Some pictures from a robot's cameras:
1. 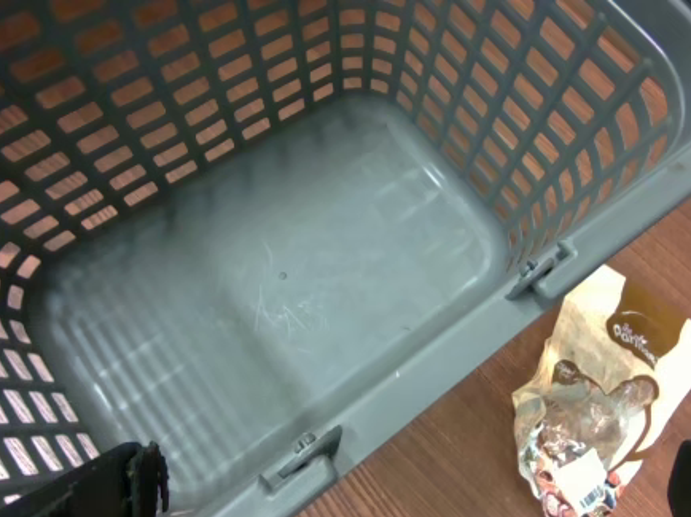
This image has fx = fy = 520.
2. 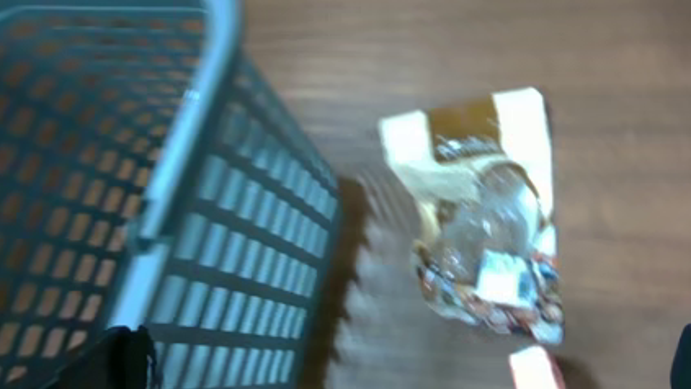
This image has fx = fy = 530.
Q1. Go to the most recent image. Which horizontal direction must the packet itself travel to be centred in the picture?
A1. left

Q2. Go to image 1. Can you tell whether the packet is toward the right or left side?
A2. right

